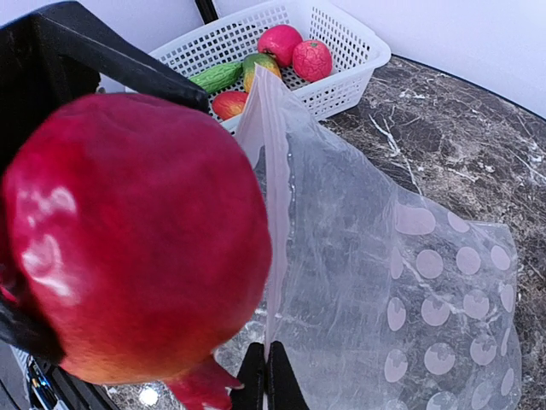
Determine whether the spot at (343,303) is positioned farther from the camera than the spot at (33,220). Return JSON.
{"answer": true}
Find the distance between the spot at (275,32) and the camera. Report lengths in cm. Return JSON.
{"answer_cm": 42.7}
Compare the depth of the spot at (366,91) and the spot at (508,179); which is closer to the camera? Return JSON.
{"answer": "spot at (508,179)"}
